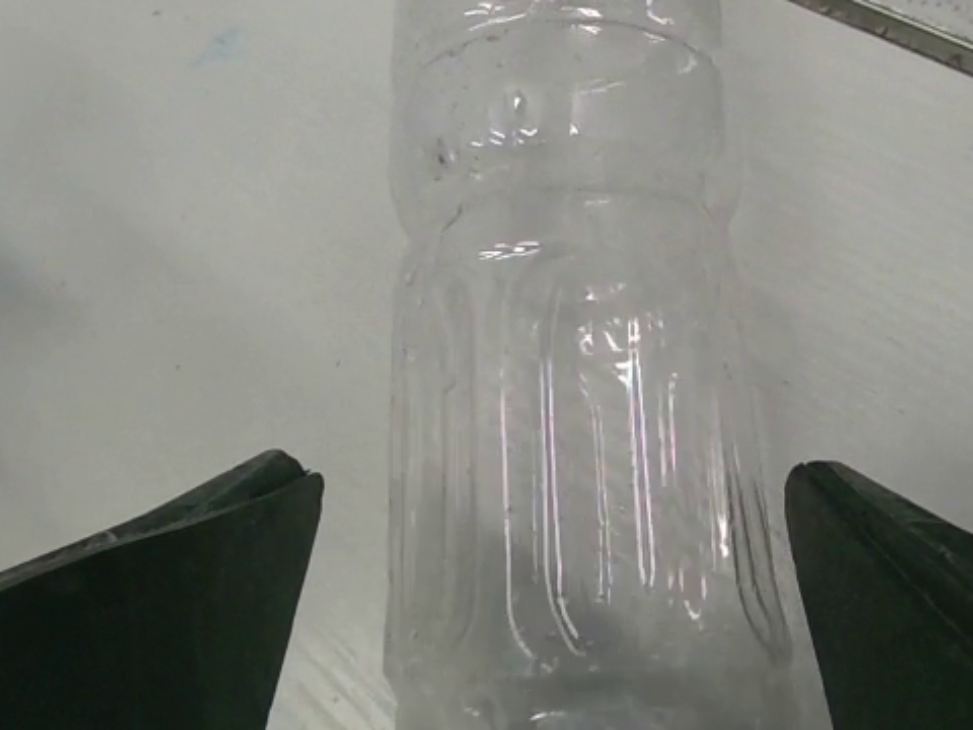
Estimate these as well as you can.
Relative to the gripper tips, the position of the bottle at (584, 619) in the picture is lower.
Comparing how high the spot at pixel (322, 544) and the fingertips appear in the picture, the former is lower.
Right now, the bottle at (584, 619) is 1.2 in from the gripper tips.
